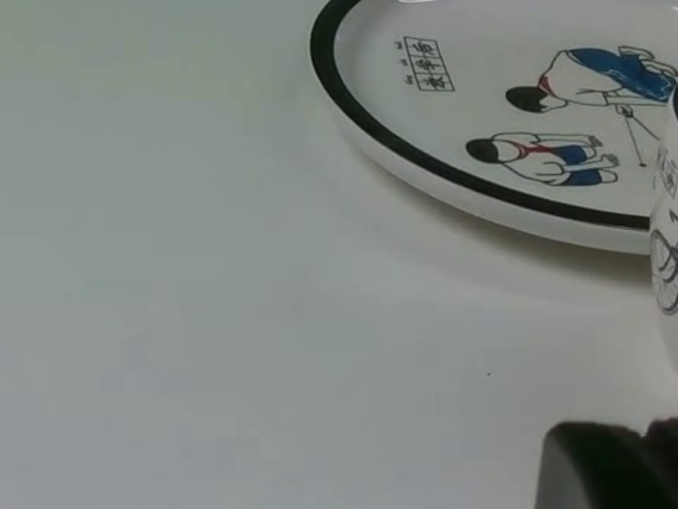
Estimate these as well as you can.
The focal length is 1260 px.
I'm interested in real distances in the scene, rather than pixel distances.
What's the spatial distance between the spot at [597, 59] and the spot at [346, 185]? No need to be exact. Reply in plain English. Answer: ~13 centimeters
So how far away from us is the spot at [294, 443] in this picture? No need to be exact. Reply in plain English. Answer: 32 centimeters or so.
Next: the spot at [597, 59] or the spot at [346, 185], which is closer to the camera? Reply in plain English. Answer: The spot at [346, 185] is closer.
Compared with the spot at [217, 191], is the spot at [126, 382] closer to the camera? Answer: Yes
Kindly provide the distance between the spot at [294, 443] and the spot at [126, 382]. No need to be exact. Reply in plain English. Answer: I get 5 centimeters.
Report the depth value at the spot at [345, 348]. No need to be exact. Reply in plain English. Answer: 35 centimeters, roughly.
